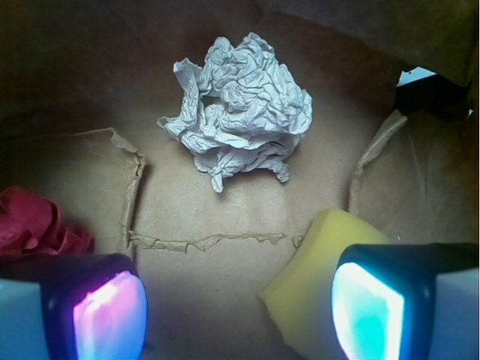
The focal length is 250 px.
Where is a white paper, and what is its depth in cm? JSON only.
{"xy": [241, 101], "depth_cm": 9.2}
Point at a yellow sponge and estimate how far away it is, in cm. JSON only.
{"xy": [311, 288], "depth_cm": 8.9}
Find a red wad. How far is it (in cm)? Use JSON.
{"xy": [34, 226], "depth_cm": 8.4}
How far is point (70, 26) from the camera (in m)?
0.096
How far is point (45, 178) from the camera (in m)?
0.125
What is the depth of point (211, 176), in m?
0.129
